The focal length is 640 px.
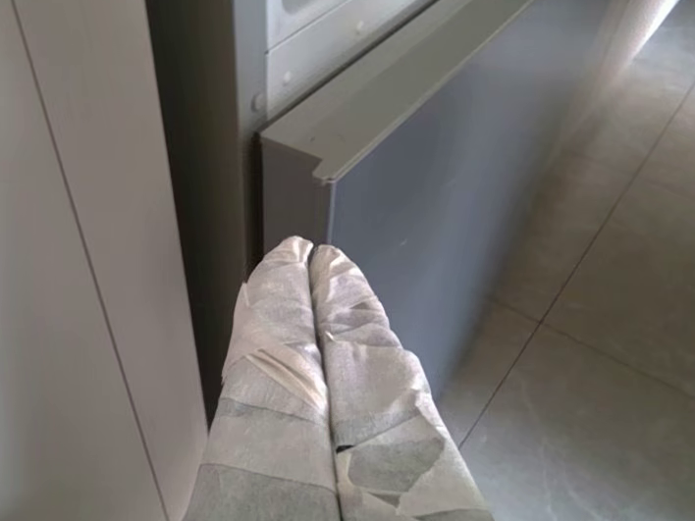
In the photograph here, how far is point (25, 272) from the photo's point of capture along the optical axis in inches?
10.23

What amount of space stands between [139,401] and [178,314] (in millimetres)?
64

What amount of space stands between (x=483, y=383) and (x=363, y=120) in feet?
2.978

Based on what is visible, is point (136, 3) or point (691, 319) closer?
point (136, 3)

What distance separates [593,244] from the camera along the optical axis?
1.470 meters

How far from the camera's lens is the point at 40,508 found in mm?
340

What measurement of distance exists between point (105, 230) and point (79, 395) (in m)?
0.102

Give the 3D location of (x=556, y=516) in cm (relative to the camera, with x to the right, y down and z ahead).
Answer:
(32.4, 40.5, 103.2)

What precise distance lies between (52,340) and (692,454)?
1141 millimetres

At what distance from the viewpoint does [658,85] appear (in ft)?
6.337

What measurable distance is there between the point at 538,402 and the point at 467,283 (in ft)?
1.465

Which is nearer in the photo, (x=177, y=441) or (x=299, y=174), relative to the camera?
(x=299, y=174)

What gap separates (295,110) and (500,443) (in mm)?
894

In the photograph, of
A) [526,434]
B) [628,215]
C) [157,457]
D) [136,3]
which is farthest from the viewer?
[628,215]

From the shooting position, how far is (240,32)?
29.6 cm

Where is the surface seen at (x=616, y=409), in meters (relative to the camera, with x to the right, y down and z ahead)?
(0.468, 0.265, 1.184)

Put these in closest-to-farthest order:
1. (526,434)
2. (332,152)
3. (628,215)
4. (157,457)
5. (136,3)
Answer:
(136,3) < (332,152) < (157,457) < (526,434) < (628,215)

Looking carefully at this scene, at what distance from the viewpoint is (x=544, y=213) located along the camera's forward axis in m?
1.526

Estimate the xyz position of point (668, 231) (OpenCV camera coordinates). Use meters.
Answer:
(0.696, -0.061, 1.520)

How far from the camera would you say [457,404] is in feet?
3.781

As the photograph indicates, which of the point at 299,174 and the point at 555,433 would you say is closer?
the point at 299,174

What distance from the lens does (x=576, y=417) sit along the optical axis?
116.3 centimetres

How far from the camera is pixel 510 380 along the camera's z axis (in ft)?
3.950
